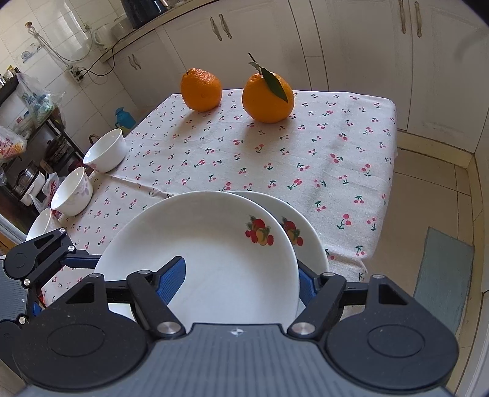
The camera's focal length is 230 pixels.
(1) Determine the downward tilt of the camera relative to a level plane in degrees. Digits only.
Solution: 48
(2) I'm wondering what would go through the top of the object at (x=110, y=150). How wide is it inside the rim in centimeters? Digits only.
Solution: 10.1
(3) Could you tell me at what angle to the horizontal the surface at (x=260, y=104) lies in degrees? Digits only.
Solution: 83
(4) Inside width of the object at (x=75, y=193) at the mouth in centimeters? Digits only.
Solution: 10.5
